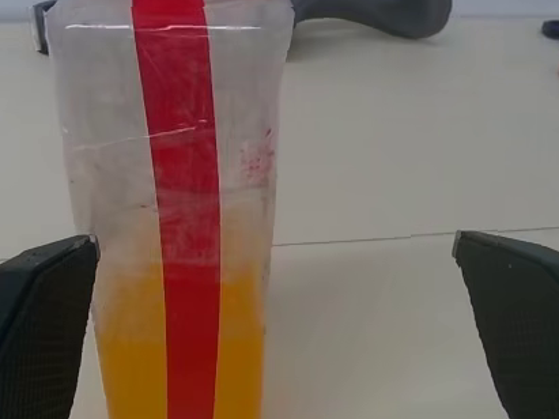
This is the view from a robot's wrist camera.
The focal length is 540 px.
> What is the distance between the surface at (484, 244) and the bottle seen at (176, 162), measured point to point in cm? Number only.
5.7
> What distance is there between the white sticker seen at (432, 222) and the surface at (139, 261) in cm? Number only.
Not visible.
